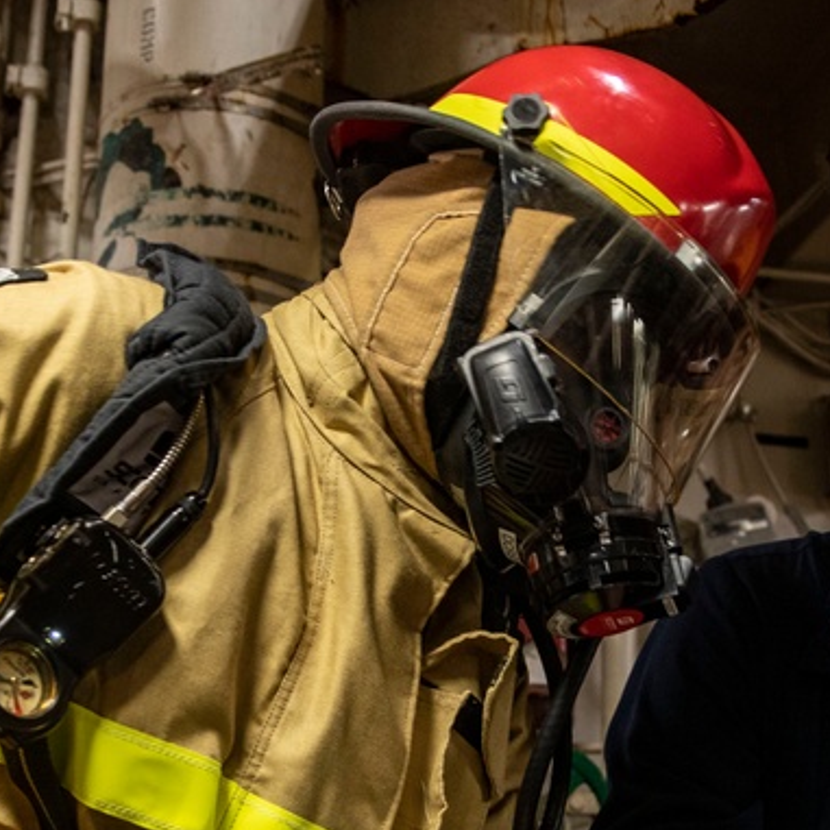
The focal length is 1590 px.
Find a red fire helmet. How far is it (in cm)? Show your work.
Location: (582, 140)
Opposite edges: (325, 110), (765, 179)
Span in the image = √((765 − 325)² + (179 − 110)²) = 445 px
True span ≈ 31.9 cm
Distance from the camera = focal length × true span ÷ span in the image = 1590 × 31.9 ÷ 445 = 114.0 cm
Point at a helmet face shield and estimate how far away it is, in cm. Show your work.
Location: (628, 336)
Opposite edges: (515, 153), (680, 493)
Span in the image = √((680 − 515)² + (493 − 153)²) = 378 px
True span ≈ 25.4 cm
Distance from the camera = focal length × true span ÷ span in the image = 1590 × 25.4 ÷ 378 = 106.8 cm
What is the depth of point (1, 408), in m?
0.905
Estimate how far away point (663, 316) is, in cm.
109.7
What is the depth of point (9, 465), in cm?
92.0
